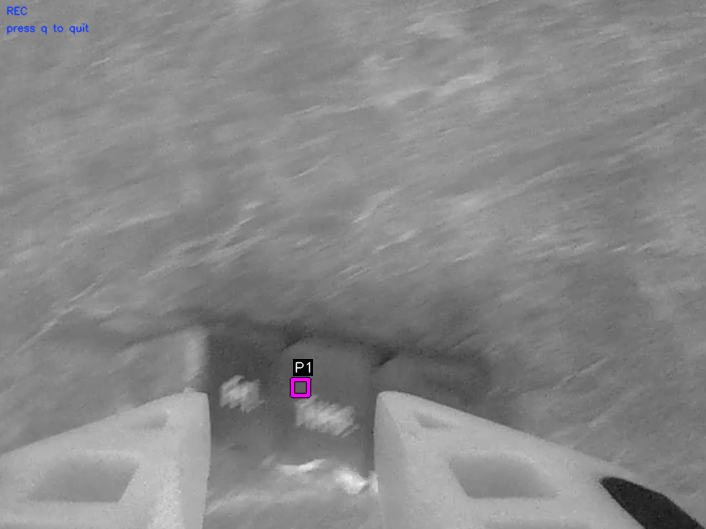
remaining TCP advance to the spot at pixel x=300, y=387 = 5.5 cm
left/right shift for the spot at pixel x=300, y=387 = 0.2 cm right
